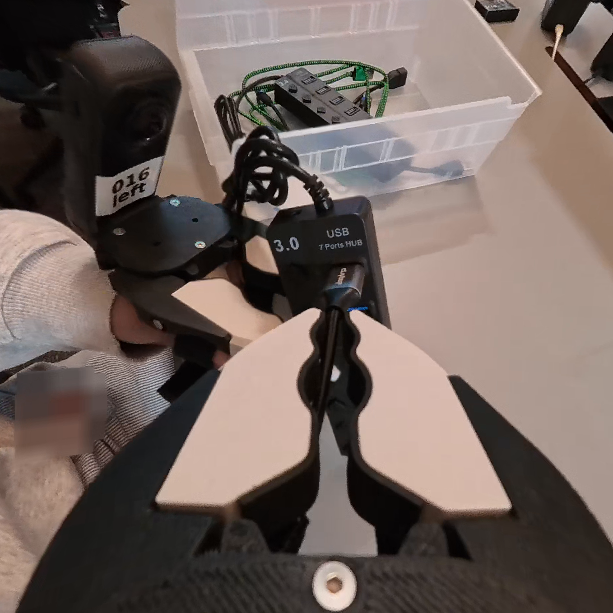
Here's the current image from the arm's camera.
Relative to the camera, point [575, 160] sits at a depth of 44.0 centimetres.
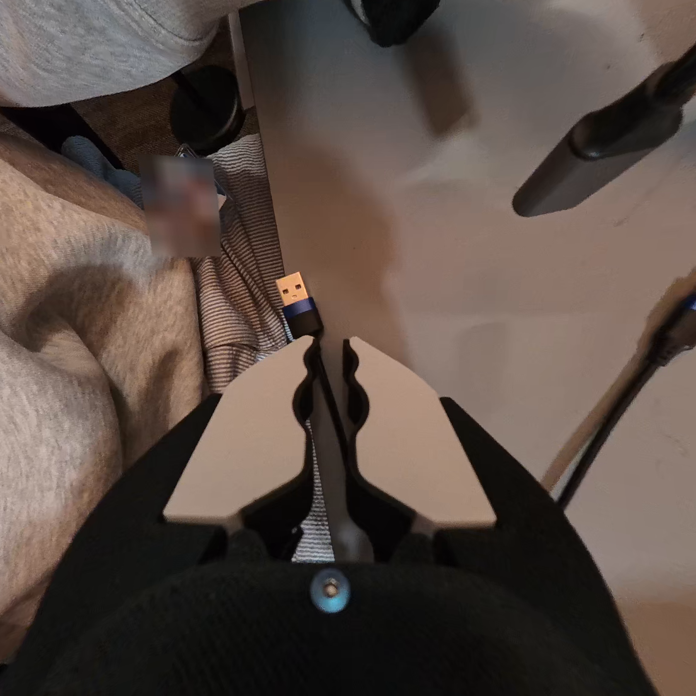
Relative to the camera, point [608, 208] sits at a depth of 13.4 centimetres.
